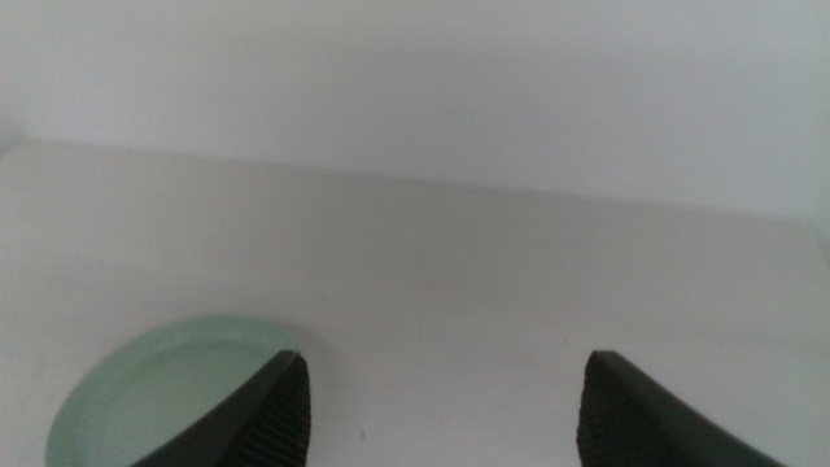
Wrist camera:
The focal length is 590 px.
Operator: How much more forward travel do the fingers need to be level with the green dish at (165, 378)? Use centimeters.
Robot: about 30.7 centimeters
Operator: Give the lateral move that would center the gripper on the green dish. Use centimeters.
Robot: 21.1 centimeters to the left
